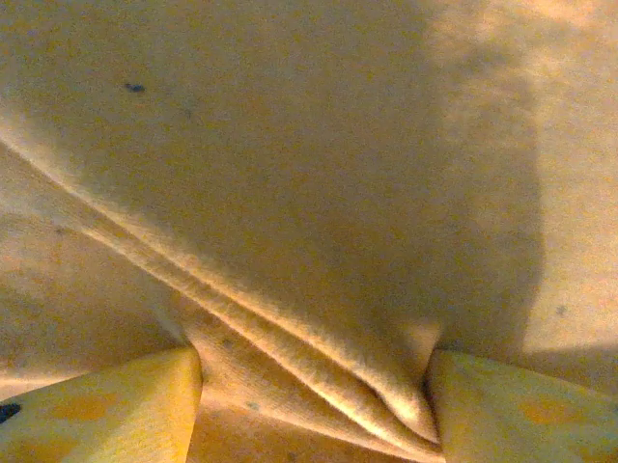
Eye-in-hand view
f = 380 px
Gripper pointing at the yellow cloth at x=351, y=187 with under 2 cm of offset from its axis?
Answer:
no
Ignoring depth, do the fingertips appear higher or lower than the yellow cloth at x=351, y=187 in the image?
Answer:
lower
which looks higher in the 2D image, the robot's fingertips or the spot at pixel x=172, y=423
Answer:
the robot's fingertips
